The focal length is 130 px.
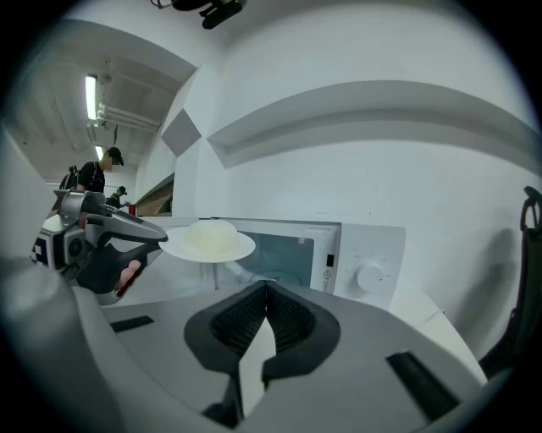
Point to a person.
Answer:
(92, 173)

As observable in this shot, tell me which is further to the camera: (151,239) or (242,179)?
(242,179)

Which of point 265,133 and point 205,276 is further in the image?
point 265,133

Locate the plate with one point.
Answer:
[208, 256]

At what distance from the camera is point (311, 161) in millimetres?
494

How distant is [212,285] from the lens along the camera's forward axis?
342 mm

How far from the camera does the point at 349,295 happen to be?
0.159 meters

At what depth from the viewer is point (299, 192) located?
0.522 meters

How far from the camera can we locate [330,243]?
0.671 ft

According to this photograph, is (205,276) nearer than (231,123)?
Yes

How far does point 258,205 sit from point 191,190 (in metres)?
0.386

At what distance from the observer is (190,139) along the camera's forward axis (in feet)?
2.128

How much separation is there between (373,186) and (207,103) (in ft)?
3.243

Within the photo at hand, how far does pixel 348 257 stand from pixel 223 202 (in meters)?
0.732

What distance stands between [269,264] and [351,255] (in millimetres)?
414

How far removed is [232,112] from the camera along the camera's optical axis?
0.523 metres

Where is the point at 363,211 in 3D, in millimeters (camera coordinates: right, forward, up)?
(334, 395, 17)

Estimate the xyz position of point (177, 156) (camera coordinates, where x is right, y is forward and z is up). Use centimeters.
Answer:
(-71.4, 81.1, 45.7)

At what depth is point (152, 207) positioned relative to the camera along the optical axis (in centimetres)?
188.4
